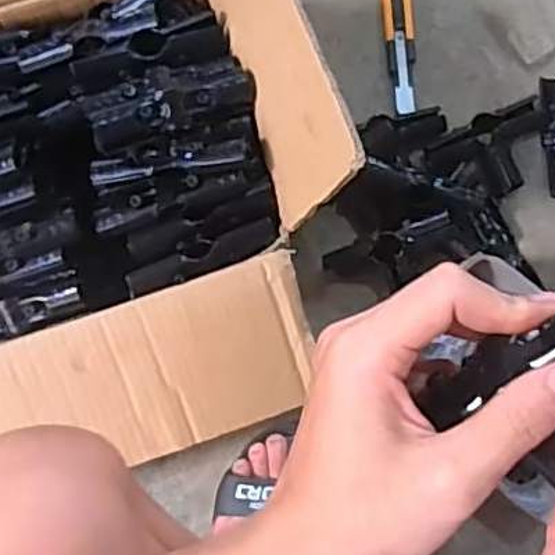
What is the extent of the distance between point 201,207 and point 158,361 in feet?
0.44

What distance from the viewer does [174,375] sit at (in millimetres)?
675

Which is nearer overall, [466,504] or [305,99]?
[466,504]

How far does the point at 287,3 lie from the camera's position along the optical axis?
23.02 inches

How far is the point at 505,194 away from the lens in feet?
2.61

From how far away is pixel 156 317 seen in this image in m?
0.67

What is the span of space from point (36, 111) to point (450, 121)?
1.330 feet

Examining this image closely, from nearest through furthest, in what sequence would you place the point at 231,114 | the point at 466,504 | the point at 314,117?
the point at 466,504
the point at 314,117
the point at 231,114

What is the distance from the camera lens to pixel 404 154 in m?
0.80

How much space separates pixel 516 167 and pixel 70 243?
0.45 metres

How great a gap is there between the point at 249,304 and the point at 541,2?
48.0cm

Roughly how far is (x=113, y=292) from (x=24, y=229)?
8.6 cm

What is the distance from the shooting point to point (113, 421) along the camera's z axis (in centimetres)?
68.6

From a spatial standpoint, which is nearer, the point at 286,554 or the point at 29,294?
the point at 286,554

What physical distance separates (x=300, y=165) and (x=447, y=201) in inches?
7.96

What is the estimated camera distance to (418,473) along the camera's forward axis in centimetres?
27.3

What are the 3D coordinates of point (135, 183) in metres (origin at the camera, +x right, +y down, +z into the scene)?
(-0.117, -0.078, 0.662)

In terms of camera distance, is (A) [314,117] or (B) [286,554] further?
(A) [314,117]

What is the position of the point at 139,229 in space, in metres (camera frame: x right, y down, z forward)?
(-0.113, -0.040, 0.659)

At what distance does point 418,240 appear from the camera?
0.74m

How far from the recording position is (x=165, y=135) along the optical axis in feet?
2.15

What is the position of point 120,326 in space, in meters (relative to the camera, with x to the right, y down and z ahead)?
(-0.131, 0.041, 0.671)

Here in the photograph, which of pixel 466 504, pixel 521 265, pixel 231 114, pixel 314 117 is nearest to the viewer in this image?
pixel 466 504
